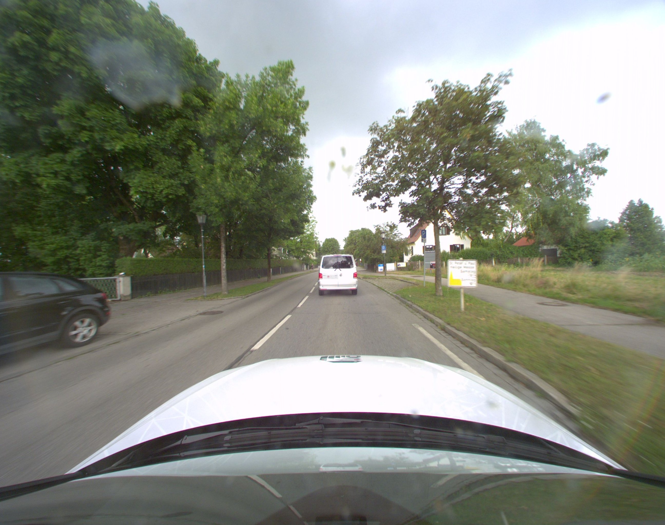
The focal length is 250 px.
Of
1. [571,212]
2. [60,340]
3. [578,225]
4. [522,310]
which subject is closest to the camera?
[60,340]

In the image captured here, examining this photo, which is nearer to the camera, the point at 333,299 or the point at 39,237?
the point at 333,299

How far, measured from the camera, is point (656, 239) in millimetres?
26284

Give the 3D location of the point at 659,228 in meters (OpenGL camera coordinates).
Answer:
(35.26, 3.49, -27.23)

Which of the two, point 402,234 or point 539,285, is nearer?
point 539,285

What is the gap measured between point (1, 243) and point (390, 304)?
59.3 feet

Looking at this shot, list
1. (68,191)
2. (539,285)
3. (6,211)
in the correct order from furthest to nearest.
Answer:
1. (6,211)
2. (539,285)
3. (68,191)

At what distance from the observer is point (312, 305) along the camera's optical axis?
9.25m

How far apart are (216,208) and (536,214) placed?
3126cm

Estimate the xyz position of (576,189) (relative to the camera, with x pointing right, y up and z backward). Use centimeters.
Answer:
(2589, 764, -2688)

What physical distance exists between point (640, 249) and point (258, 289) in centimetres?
3971

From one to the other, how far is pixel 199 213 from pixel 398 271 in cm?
2194

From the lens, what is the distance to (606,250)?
25585 millimetres

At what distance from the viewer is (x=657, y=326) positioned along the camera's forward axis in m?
5.41

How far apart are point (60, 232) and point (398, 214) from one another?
57.0 feet

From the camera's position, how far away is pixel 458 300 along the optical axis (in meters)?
8.59

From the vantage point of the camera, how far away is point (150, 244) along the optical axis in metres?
17.0

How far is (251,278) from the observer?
26.1 m

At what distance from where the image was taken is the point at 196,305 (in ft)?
33.6

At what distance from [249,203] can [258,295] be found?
5.01 metres

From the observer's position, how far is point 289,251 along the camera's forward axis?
5241 centimetres

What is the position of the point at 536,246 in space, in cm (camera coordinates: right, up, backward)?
(2364, 169, -2951)

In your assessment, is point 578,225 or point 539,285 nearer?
point 539,285
